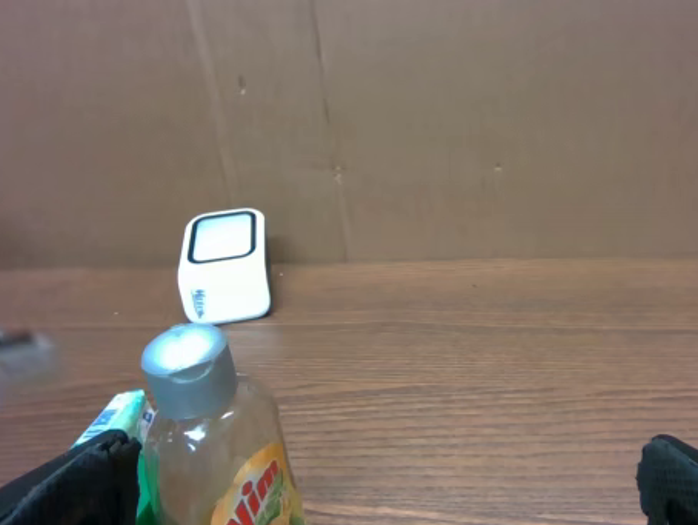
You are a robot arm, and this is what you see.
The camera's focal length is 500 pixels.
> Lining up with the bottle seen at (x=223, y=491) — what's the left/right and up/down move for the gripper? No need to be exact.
69mm left, 86mm down
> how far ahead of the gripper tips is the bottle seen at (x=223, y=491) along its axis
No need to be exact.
68mm
